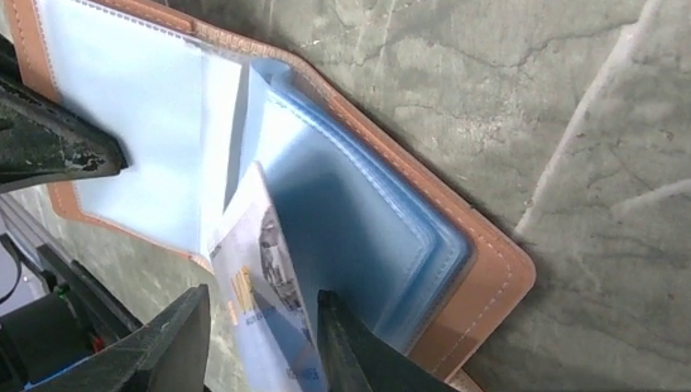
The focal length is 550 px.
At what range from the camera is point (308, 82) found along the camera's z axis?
133 mm

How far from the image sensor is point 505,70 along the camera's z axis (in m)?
0.10

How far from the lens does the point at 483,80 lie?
0.10 metres

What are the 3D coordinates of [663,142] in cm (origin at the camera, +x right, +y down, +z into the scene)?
(4.5, -0.8, 8.5)

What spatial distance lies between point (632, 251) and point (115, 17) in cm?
12.9

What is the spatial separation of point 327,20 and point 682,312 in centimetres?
8.7

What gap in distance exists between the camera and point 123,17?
140 mm

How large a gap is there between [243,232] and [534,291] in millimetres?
72

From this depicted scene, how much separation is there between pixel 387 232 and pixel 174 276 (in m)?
0.17

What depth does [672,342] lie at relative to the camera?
94 millimetres

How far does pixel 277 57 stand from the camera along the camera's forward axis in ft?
0.44

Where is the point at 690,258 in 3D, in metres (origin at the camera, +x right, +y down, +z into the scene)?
(0.051, 0.010, 0.088)

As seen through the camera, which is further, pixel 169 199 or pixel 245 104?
pixel 169 199

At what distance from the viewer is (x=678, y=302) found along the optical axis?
3.60 inches

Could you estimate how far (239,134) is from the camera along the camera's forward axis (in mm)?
145

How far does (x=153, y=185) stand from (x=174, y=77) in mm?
50

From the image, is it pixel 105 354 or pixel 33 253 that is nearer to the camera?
pixel 105 354

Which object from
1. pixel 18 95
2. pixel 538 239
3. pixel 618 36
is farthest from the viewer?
pixel 18 95

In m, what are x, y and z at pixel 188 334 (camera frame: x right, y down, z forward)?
(-0.033, 0.029, 0.112)

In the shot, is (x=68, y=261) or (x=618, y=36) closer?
(x=618, y=36)

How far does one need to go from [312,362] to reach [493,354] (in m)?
0.04

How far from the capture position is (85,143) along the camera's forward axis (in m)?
0.17

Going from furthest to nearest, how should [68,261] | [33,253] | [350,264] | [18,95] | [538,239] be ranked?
[33,253] → [68,261] → [18,95] → [350,264] → [538,239]
